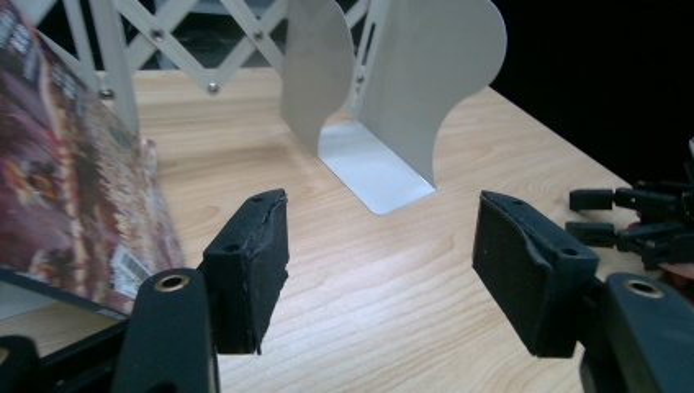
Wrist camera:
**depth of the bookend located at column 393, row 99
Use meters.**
0.372 meters

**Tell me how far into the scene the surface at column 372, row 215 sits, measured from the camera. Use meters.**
0.318 meters

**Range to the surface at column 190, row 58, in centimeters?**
28.0 centimeters

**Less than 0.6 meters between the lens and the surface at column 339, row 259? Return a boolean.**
true

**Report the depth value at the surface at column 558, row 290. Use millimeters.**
68 millimeters

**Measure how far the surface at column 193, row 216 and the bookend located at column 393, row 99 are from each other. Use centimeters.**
22.8 centimeters

